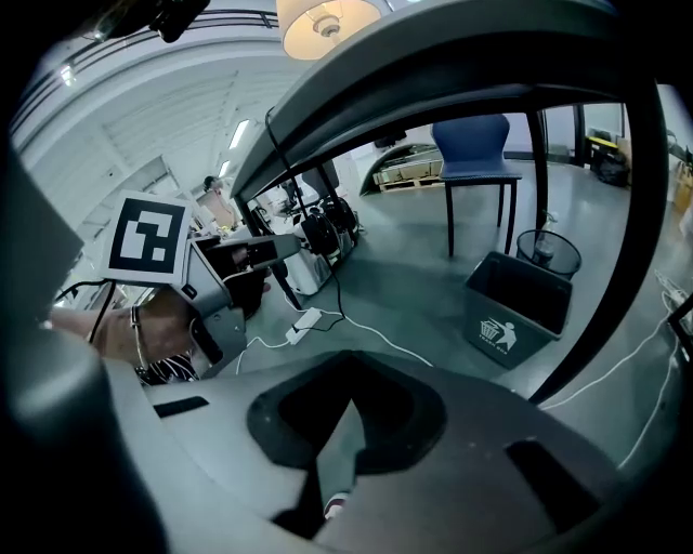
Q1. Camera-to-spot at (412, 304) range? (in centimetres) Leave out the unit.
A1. 72.4

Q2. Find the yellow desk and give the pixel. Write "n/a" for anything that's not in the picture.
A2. n/a

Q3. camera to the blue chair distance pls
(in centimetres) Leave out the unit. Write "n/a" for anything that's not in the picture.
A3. 65.5

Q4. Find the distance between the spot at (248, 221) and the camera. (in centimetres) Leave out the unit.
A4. 65.7

